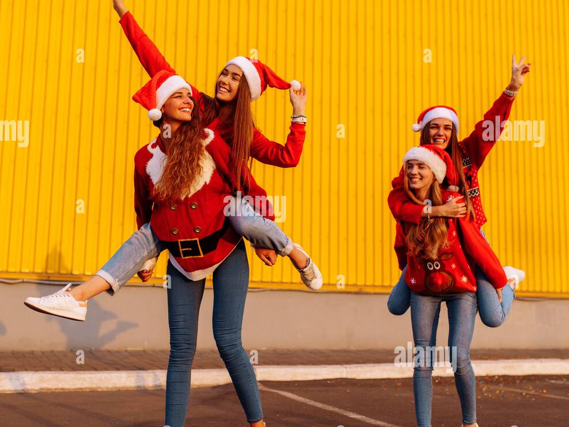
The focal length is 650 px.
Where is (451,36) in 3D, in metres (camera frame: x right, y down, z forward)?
(3.05, -3.23, 12.10)

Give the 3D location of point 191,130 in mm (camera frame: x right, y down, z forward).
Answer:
(-492, -441, 3417)

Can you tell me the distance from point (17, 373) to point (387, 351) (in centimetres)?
605

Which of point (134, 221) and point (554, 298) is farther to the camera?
point (554, 298)

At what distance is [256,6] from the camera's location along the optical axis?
35.5 ft

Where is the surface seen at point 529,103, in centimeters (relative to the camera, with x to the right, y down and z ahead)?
(464, -207, 1256)

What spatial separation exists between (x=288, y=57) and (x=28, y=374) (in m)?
6.76

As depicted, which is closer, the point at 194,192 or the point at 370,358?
the point at 194,192

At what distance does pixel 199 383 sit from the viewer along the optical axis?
7.00m

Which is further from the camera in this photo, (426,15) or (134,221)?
(426,15)

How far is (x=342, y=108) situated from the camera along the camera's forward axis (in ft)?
36.7

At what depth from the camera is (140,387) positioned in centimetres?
683

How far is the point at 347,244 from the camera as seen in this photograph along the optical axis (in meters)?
10.9

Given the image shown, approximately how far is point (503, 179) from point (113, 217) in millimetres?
7109

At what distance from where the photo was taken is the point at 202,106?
3611 mm

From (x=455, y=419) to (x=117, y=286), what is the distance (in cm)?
339

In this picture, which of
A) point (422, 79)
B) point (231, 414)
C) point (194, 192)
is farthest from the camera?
point (422, 79)

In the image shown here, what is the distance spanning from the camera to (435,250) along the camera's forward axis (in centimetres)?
383

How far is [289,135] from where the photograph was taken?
3508mm

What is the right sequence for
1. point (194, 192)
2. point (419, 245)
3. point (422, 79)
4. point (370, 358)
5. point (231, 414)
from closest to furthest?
point (194, 192) < point (419, 245) < point (231, 414) < point (370, 358) < point (422, 79)

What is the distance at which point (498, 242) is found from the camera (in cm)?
1188

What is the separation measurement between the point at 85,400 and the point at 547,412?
422cm

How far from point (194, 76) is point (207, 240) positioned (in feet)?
24.8
